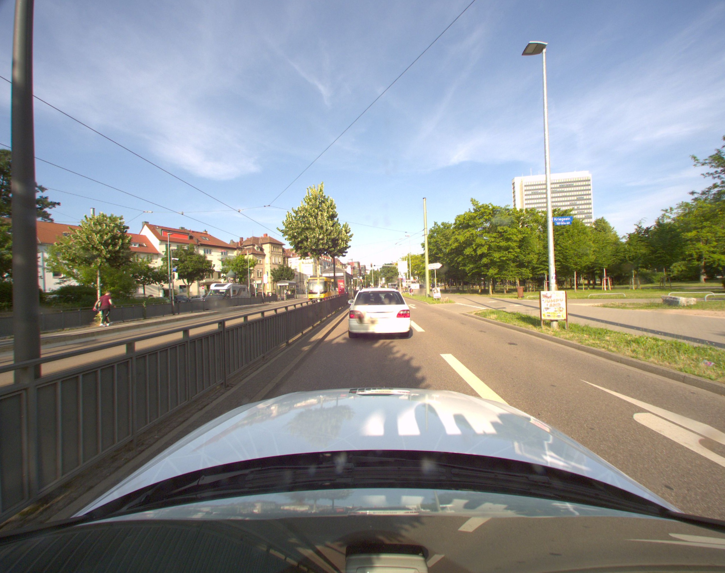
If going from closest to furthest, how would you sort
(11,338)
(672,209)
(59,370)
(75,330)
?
(59,370) < (11,338) < (75,330) < (672,209)

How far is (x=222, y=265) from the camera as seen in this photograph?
58.8 meters

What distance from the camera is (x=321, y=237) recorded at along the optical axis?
481 inches

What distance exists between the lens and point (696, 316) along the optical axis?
8579 mm

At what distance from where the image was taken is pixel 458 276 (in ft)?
129

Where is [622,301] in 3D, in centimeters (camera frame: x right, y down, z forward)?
(1393, 88, 1480)

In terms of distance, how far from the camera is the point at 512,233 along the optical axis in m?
25.6

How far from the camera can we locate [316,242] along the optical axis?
12.3m

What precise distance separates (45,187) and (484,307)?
17093 millimetres

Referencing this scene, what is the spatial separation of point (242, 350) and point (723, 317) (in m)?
13.3

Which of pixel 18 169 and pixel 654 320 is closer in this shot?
pixel 18 169

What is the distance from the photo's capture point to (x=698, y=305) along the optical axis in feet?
35.4

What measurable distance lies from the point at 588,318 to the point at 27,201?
43.0 feet

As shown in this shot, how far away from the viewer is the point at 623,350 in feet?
17.8

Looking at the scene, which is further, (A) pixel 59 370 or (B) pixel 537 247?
(B) pixel 537 247

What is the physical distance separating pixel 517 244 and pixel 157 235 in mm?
65882

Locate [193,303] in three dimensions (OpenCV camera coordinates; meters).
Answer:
(-13.50, 1.39, 21.05)

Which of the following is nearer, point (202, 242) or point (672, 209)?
point (672, 209)

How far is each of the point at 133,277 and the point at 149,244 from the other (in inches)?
1174

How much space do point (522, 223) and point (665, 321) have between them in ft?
72.5

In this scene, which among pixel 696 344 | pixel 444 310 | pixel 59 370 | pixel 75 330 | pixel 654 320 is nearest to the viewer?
pixel 696 344

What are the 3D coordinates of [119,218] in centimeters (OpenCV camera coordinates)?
(-1312, -347, 1437)

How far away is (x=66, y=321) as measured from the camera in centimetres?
1228
